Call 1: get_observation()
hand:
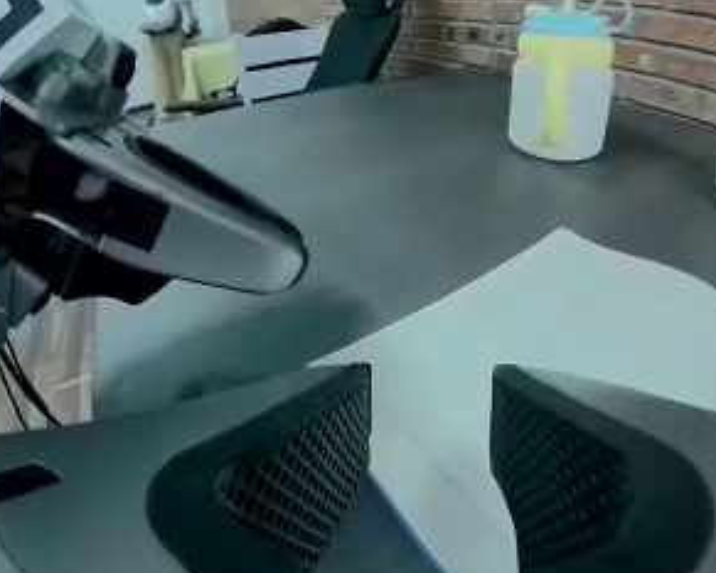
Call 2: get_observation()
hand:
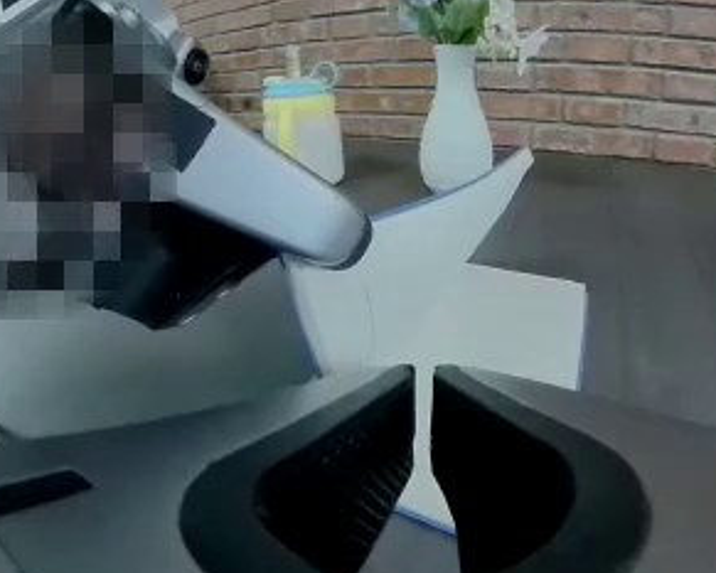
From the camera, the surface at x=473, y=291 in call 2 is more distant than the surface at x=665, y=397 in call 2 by 10.8cm.
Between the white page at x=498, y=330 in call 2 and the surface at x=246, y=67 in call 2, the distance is 102.8cm.
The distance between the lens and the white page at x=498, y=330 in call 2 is 25.7cm.
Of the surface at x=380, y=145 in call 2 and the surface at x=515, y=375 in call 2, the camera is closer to the surface at x=515, y=375 in call 2.
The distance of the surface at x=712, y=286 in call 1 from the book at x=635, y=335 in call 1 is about 9.6cm.
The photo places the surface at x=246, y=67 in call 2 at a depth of 93.7cm.
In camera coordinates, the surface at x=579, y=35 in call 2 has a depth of 48.8cm.
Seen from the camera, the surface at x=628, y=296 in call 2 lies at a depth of 26.8cm.
